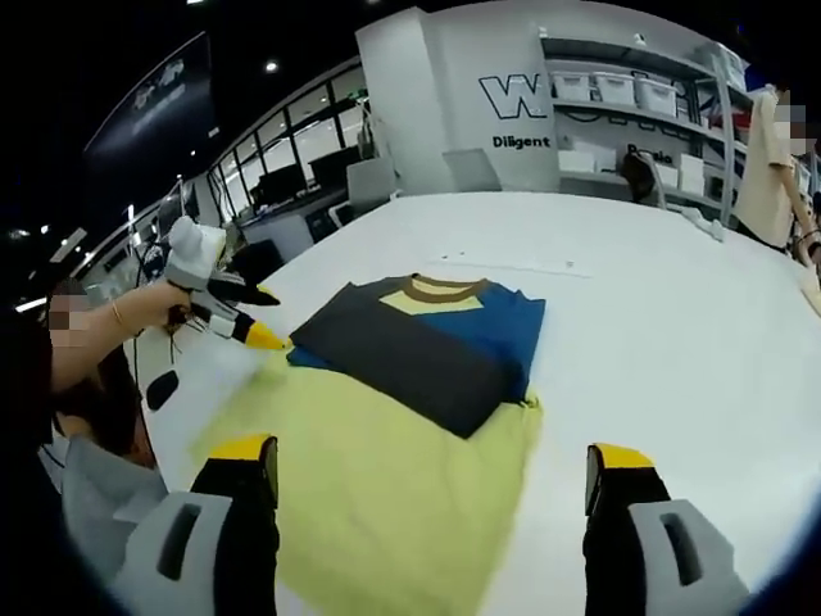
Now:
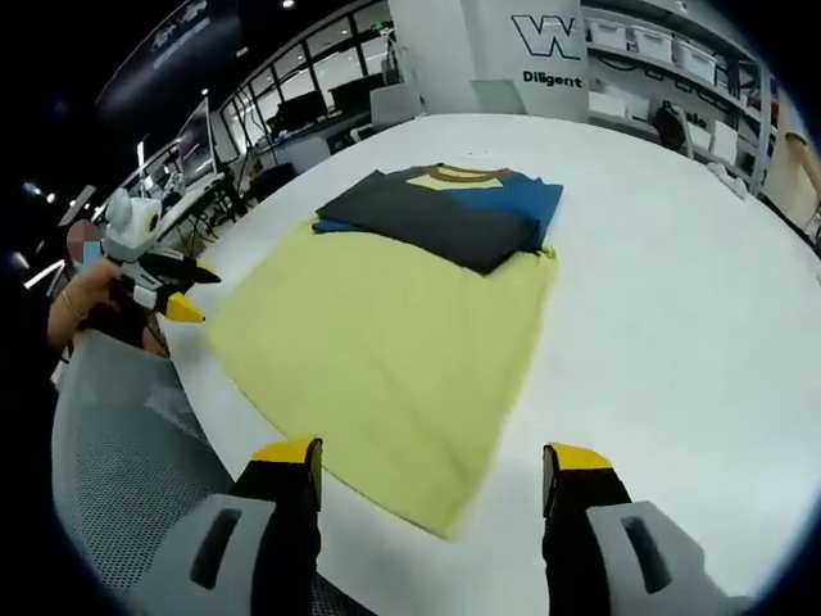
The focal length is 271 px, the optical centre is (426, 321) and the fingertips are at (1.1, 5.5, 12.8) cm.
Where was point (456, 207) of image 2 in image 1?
[432, 342]
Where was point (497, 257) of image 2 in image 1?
[477, 417]
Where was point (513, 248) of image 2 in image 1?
[495, 403]
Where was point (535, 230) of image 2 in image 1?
[517, 378]
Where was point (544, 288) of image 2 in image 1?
[528, 450]
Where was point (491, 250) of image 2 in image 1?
[472, 409]
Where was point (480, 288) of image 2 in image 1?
[462, 454]
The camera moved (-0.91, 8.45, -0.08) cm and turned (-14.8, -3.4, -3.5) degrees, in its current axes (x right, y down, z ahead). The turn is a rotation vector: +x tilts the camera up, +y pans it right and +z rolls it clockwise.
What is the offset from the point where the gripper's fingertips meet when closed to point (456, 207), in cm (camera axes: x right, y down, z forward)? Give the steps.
Match in image 1: (432, 342)
Lens distortion: too large to triangulate
Depth by eye ~ 30.7 cm
Right of the camera ~ 3.6 cm
Down from the camera ~ -13.9 cm
Offset = (right, down, depth) - fingertips = (3.6, -13.9, 30.7) - (1.1, 5.5, 12.8) = (2.5, -19.4, 17.9) cm
Is that point where the fingertips would close? no
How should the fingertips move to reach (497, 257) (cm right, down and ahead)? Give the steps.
Match in image 1: (477, 417)
Lens distortion: too large to triangulate
Depth by eye ~ 23.2 cm
Right of the camera ~ 6.3 cm
Down from the camera ~ -5.8 cm
Offset = (right, down, depth) - fingertips = (6.3, -5.8, 23.2) - (1.1, 5.5, 12.8) = (5.2, -11.3, 10.4) cm
Is that point where the fingertips would close? no
